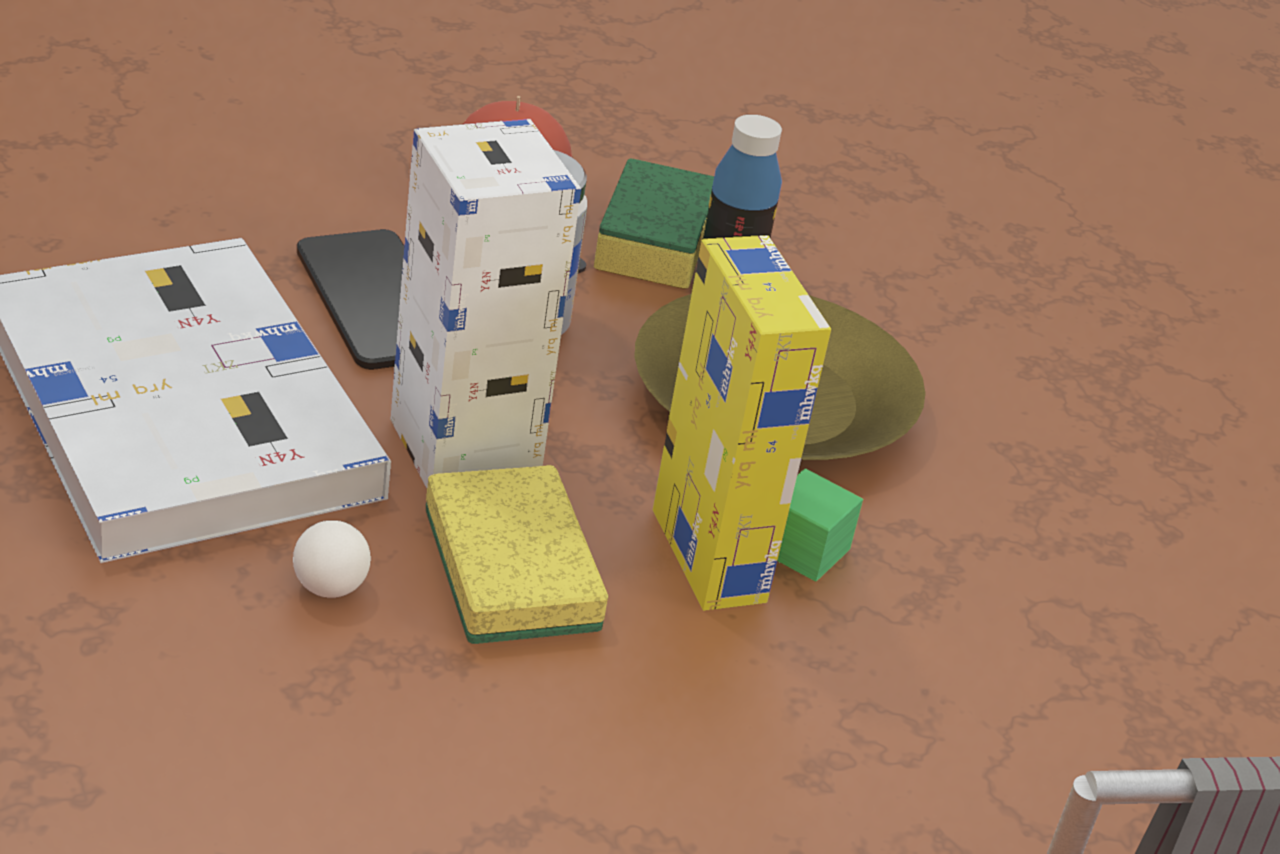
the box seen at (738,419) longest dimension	0.20 metres
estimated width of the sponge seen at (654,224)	0.07 metres
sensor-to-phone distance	1.28 metres
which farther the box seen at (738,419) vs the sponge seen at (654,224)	the sponge
